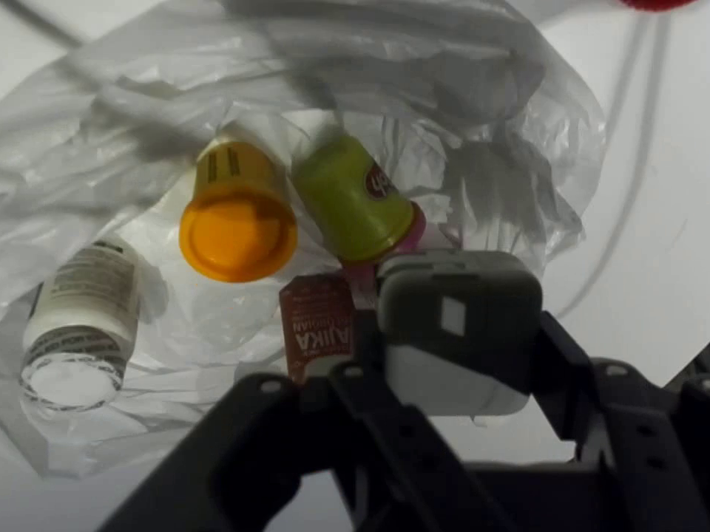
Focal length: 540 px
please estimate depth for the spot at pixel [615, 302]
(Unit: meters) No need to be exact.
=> 0.41 meters
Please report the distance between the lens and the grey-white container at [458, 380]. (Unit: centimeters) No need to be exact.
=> 15 centimeters
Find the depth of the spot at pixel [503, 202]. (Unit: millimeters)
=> 288 millimeters
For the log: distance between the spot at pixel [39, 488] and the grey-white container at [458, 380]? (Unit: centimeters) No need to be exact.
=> 41 centimeters
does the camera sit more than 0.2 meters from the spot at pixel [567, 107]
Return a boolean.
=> true
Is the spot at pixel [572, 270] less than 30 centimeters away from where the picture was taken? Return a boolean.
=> false
